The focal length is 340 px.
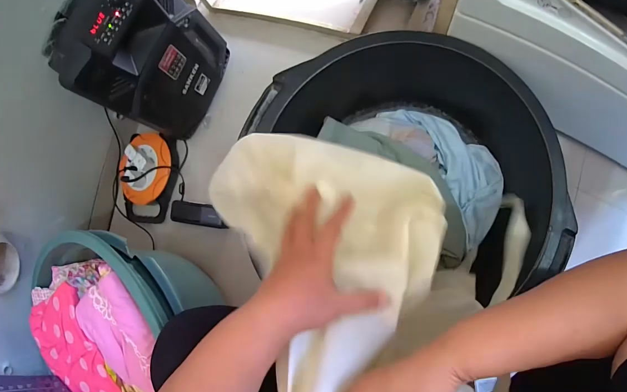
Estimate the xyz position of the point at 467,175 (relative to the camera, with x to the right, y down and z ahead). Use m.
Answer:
(0.316, -0.045, 0.657)

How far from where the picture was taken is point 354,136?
0.703m

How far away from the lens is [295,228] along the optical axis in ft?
1.185

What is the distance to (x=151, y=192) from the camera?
804 millimetres

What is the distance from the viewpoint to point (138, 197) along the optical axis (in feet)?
2.670

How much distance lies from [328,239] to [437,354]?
0.524 ft

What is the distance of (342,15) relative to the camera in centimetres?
81.3

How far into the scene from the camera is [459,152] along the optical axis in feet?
2.173

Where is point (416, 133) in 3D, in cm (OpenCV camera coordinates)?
(21.5, -13.3, 69.1)

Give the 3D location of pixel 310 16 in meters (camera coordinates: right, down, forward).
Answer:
(-0.031, -0.482, 0.835)

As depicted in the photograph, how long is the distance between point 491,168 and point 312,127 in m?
0.413

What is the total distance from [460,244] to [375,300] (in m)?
0.385

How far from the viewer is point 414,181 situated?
37.6cm

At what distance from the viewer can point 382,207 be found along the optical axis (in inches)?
14.80

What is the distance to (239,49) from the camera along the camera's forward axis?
0.884m
